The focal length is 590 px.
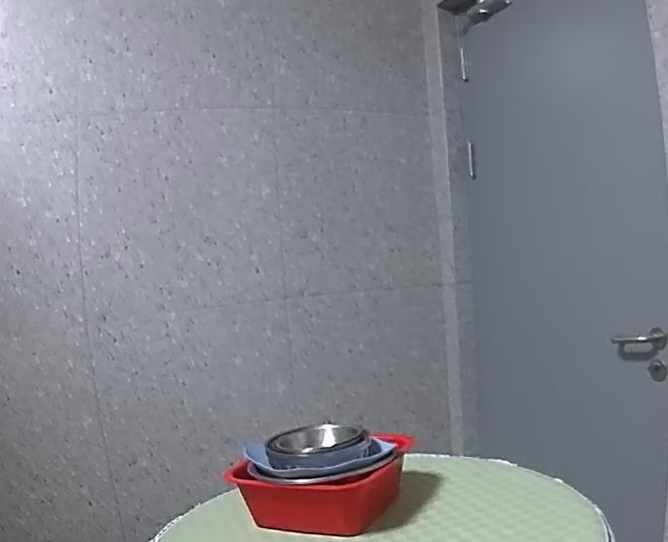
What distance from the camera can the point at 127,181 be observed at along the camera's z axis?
68.75 inches

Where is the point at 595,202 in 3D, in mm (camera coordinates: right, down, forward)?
(682, -206, 1472)

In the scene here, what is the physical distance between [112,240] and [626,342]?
4.866 feet

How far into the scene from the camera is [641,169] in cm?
132.0

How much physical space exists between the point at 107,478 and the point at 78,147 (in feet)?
3.34

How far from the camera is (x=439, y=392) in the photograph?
2.12 metres

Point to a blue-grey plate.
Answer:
(312, 464)

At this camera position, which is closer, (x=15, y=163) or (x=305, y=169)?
(x=15, y=163)

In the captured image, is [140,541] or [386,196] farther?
[386,196]

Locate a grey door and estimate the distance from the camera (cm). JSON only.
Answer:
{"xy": [563, 271], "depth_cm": 159.0}

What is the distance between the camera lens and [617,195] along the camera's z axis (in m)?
1.39

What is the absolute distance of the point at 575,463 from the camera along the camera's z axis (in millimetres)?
1536

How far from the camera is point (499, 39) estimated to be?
182.8 cm

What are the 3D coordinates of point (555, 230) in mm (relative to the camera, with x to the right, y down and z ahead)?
(626, -132, 1621)

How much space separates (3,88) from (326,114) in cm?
107.5

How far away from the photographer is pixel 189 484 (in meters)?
1.78

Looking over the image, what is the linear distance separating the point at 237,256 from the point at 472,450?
1.08 m

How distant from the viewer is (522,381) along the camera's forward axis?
177.2 cm

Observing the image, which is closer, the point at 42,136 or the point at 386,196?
the point at 42,136
